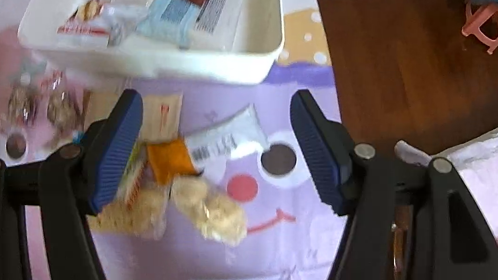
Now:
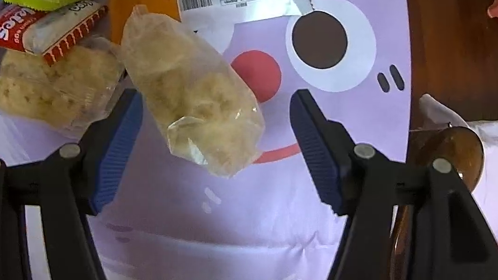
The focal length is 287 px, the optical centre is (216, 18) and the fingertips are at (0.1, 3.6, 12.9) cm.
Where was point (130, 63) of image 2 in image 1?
[177, 201]
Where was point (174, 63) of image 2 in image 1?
[198, 198]
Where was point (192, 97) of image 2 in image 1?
[210, 211]
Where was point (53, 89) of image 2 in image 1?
[131, 216]
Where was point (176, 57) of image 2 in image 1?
[198, 195]
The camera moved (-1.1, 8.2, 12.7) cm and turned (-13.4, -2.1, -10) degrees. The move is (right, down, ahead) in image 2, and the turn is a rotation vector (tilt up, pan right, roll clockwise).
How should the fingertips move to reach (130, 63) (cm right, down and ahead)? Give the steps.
Same point in image 1: (177, 201)
Lens distortion: too large to triangulate
Depth ≈ 13.1 cm
Right of the camera ≈ -4.1 cm
Down from the camera ≈ 2.1 cm
Offset = (right, down, depth) − fingertips = (-4.1, 2.1, 13.1) − (0.1, 3.6, 12.9) = (-4.2, -1.5, 0.2) cm
Between the fingers? maybe
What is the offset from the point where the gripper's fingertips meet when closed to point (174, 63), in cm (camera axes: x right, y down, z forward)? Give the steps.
Same point in image 1: (198, 198)
Lens distortion: too large to triangulate
Depth ≈ 12.6 cm
Right of the camera = (x − centre x) × depth / focal length = (174 − 216) × 12.6 / 287 = -1.8 cm
Down from the camera = (y − centre y) × depth / focal length = (63 − 18) × 12.6 / 287 = 2.0 cm
Offset = (right, down, depth) − fingertips = (-1.8, 2.0, 12.6) − (0.1, 3.6, 12.9) = (-1.9, -1.6, -0.3) cm
Between the fingers? maybe
